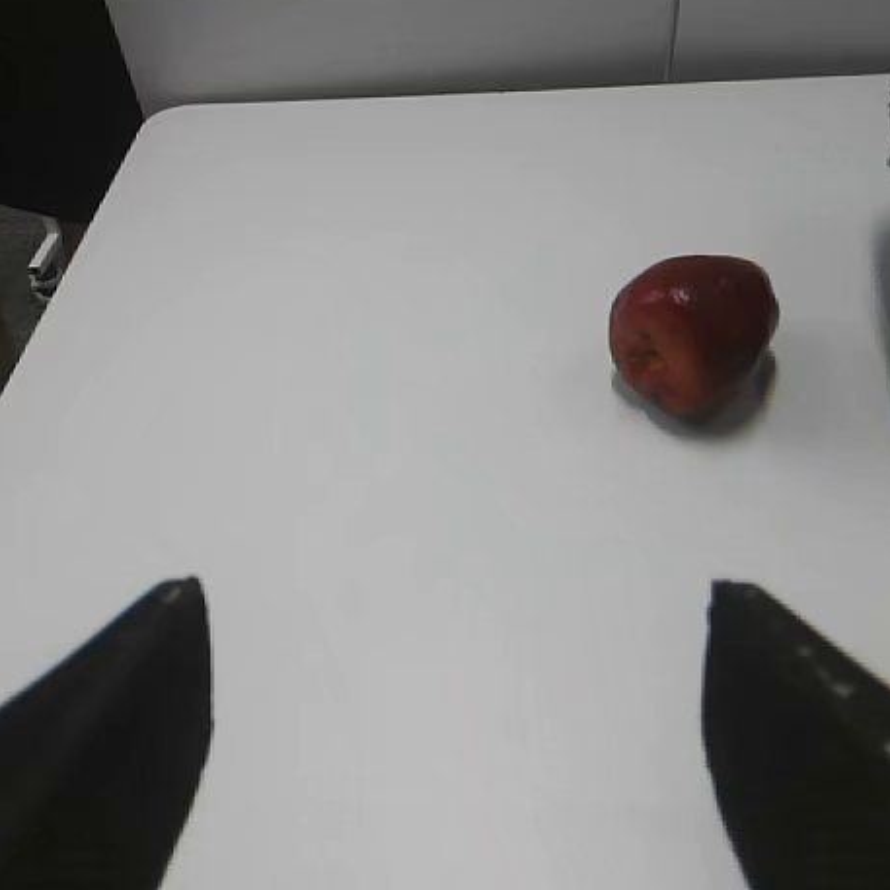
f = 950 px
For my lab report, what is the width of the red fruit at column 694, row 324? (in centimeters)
6.7 centimeters

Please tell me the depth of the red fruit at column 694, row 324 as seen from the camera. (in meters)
0.421 meters

